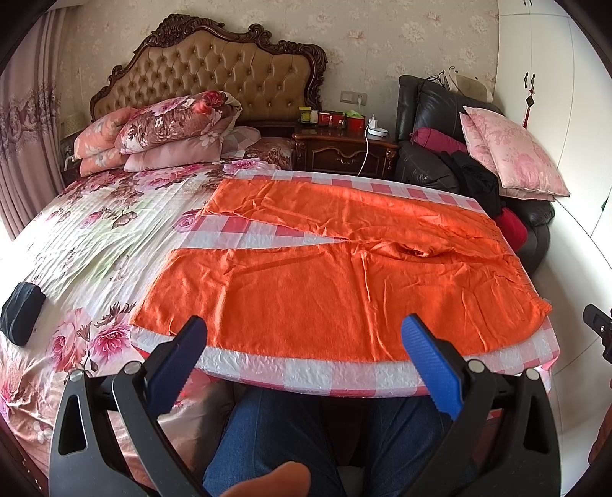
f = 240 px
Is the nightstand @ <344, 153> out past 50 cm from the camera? Yes
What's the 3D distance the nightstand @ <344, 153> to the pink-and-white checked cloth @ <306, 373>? 114.0 cm
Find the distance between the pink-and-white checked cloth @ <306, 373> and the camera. 26.7 cm
